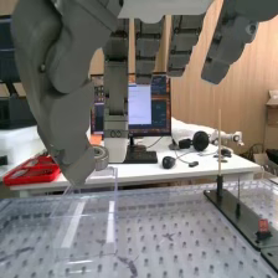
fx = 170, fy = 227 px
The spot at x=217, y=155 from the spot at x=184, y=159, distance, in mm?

221

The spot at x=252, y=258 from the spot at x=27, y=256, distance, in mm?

375

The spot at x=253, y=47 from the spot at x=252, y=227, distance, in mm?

3209

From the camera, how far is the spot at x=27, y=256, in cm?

28.9

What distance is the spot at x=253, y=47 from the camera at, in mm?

2780

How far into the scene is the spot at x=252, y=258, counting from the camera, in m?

0.274

